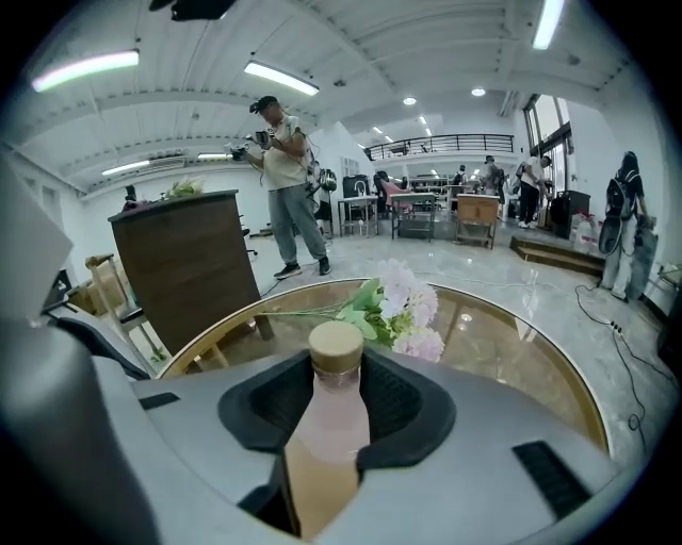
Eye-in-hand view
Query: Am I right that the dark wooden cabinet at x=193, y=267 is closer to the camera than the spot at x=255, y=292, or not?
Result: yes
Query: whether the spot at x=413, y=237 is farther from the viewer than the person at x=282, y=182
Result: yes
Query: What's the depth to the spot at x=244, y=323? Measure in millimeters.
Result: Maybe 290 mm.
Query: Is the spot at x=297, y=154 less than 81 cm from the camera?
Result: no
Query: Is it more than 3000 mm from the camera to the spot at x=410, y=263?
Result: no
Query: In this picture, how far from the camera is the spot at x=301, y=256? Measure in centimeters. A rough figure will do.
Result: Roughly 224 cm from the viewpoint.
